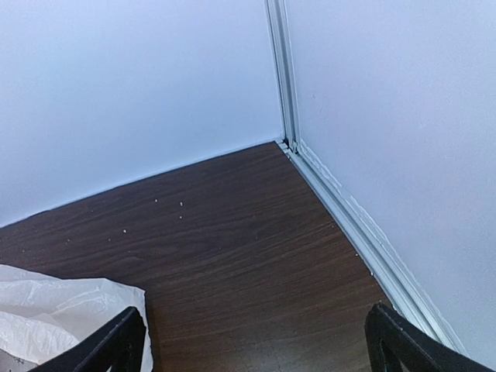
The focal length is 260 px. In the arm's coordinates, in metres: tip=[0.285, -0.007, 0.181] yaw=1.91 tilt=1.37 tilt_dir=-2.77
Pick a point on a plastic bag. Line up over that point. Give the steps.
Plastic bag: pixel (49, 313)
Where the gripper would land: below the image
Error right in the image ≈ -0.260 m
Error up in the image ≈ 0.045 m
Image right, in the arm's axes = (cos(yaw), sin(yaw)) = (cos(1.91), sin(1.91)) = (-0.333, 0.943)
Image up, in the arm's axes = (-sin(yaw), cos(yaw)) = (-0.943, -0.333)
Move = error right × image right + error up × image up = -0.260 × (-0.333, 0.943) + 0.045 × (-0.943, -0.333) = (0.044, -0.260) m
Goal = tip + move = (0.285, -0.007) + (0.044, -0.260) = (0.329, -0.267) m
Distance to move = √(0.044² + (-0.260)²) = 0.264 m
Lined up already (within 0.02 m)? 0.264 ≥ 0.02, so no
